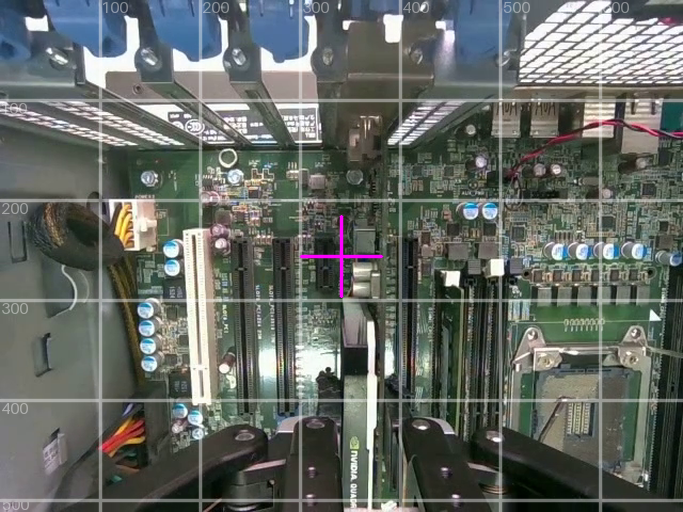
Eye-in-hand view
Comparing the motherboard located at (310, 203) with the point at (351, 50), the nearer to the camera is the point at (351, 50).
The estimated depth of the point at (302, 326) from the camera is 215 mm.
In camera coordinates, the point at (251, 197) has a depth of 206 mm.
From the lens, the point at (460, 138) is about 205 mm away.
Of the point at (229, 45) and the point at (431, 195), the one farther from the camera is the point at (431, 195).
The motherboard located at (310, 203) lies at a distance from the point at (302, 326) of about 63 mm.
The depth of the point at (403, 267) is 210 mm.
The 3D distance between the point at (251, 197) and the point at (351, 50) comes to 121 mm.
